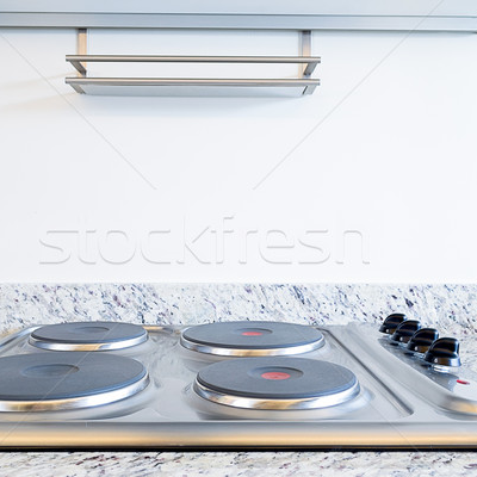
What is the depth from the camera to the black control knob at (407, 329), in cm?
95.6
